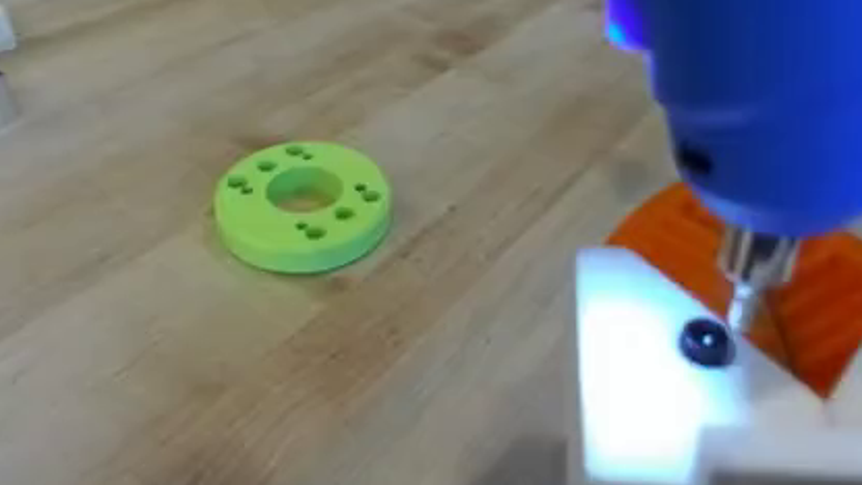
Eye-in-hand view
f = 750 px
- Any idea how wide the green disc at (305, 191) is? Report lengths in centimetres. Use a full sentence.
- The estimated width of the green disc at (305, 191) is 8.4 centimetres.
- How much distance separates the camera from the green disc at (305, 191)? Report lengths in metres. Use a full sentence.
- From the lens, the green disc at (305, 191) is about 0.403 metres away.
